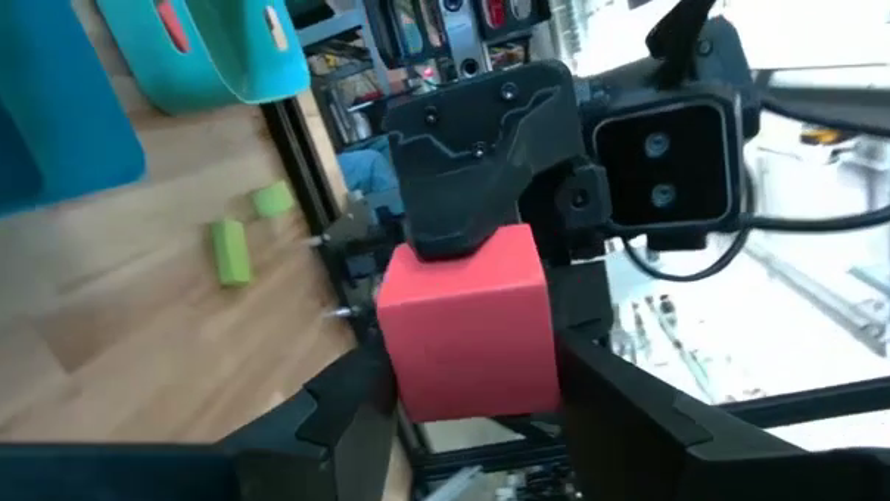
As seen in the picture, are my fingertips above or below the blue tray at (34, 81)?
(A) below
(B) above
A

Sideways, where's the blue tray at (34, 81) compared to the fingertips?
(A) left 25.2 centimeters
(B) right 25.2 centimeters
A

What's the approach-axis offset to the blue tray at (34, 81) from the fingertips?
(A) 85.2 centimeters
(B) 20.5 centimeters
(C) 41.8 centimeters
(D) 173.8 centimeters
B

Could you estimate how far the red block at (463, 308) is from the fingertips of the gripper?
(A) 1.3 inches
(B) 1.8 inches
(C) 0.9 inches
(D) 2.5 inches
C

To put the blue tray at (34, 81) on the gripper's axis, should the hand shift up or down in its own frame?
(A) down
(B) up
B

